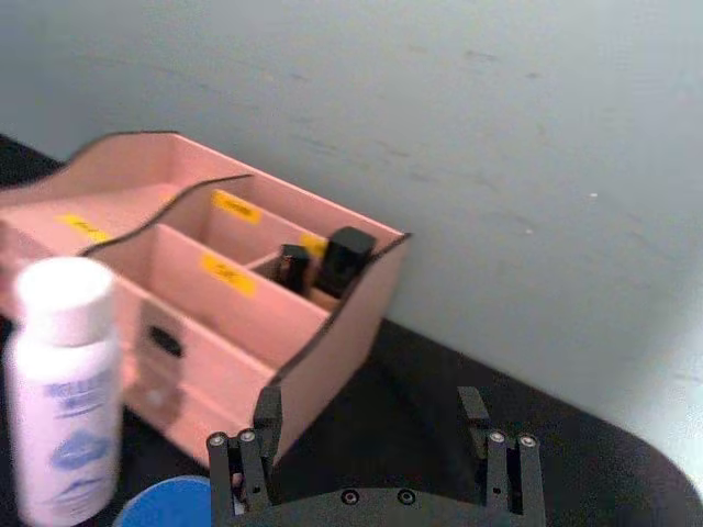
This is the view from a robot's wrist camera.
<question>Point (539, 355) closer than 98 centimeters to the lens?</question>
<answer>yes</answer>
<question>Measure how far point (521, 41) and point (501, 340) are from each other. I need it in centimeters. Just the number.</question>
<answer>29.3</answer>
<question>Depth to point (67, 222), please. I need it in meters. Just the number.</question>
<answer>0.340</answer>
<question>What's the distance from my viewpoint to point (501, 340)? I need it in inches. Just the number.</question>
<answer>18.4</answer>
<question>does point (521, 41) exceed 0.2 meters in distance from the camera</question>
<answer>yes</answer>
